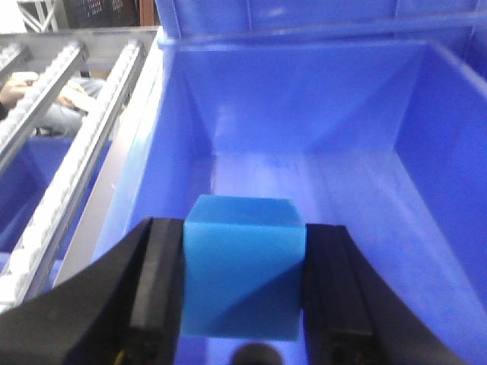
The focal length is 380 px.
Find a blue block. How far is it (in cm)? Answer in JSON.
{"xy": [246, 242], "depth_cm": 10.3}
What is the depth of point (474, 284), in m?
0.385
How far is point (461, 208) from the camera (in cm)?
40.9
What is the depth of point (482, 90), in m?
0.379
